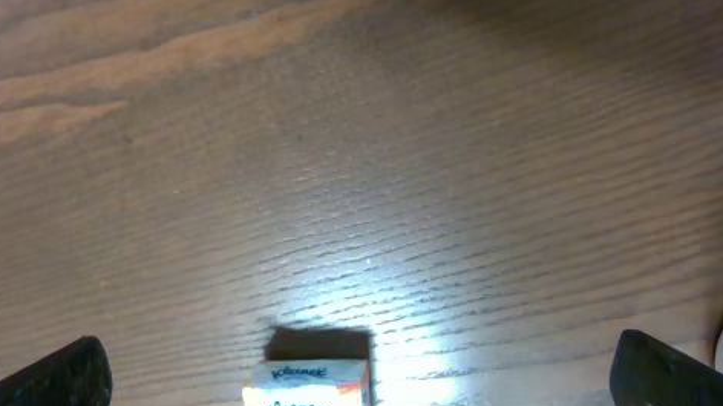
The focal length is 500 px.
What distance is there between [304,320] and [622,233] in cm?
14.3

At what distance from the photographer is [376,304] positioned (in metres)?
0.226

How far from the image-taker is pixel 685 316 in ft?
0.676

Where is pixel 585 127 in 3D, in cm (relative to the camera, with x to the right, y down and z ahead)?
(8.9, -3.0, 19.9)

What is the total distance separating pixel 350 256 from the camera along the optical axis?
0.224m

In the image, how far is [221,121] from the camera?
8.74 inches

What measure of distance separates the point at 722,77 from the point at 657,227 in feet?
0.202

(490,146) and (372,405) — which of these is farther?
(372,405)

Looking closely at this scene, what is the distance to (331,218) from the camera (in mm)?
222

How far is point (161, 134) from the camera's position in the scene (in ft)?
0.746

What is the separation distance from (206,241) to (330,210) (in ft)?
0.205

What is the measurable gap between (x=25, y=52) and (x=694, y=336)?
32.4 cm

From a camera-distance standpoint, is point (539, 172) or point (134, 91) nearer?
point (539, 172)

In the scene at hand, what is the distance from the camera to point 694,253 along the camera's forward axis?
7.92 inches

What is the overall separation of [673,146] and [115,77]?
0.789ft

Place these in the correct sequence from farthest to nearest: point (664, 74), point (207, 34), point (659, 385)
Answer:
point (207, 34) > point (664, 74) > point (659, 385)

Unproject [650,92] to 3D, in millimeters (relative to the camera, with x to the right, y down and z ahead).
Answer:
(112, -43, 194)

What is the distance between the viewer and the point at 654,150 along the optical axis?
19.7 cm

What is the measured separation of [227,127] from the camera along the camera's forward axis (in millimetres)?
222

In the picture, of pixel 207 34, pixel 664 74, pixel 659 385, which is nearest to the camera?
pixel 659 385

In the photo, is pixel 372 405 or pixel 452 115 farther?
pixel 372 405

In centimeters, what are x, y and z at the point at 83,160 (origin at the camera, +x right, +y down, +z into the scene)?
(-13.4, -2.1, 23.6)

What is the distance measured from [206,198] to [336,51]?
90 mm
